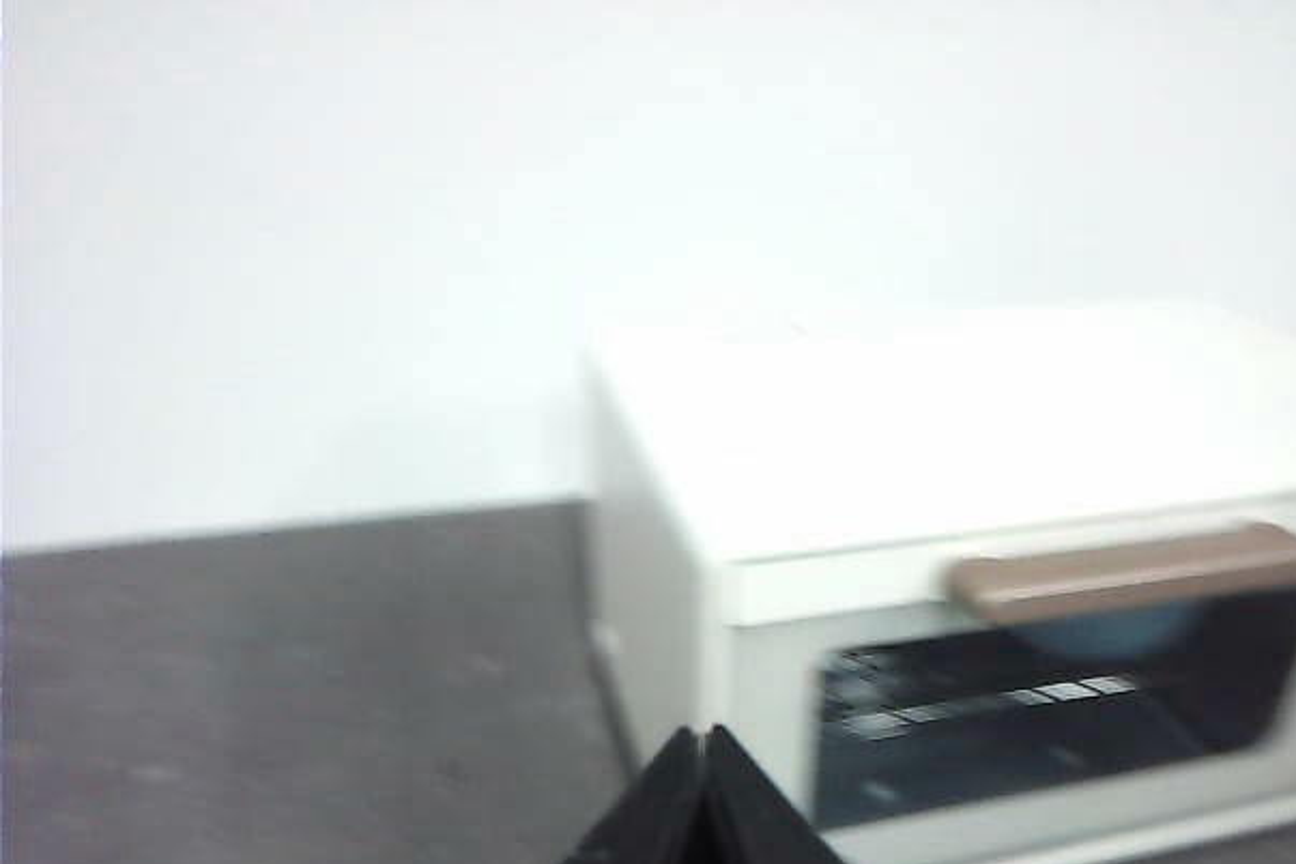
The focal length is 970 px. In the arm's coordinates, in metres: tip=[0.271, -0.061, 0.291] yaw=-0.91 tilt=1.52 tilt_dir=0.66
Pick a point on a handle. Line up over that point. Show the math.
Handle: at (1254, 557)
Where the gripper would land: below the picture
Error right in the picture ≈ 0.185 m
Error up in the picture ≈ 0.199 m
Picture right, in the arm's axes = (cos(yaw), sin(yaw)) = (cos(-0.91), sin(-0.91)) = (0.614, -0.790)
Picture up, in the arm's axes = (-sin(yaw), cos(yaw)) = (0.790, 0.614)
Move = error right · picture right + error up · picture up = 0.185 · (0.614, -0.790) + 0.199 · (0.790, 0.614) = (0.271, -0.024) m
New position = tip + move = (0.271, -0.061) + (0.271, -0.024) = (0.542, -0.085) m
Length of the move = √(0.271² + (-0.024)²) = 0.272 m
Already lined up (within 0.02 m)? 0.272 ≥ 0.02, so no
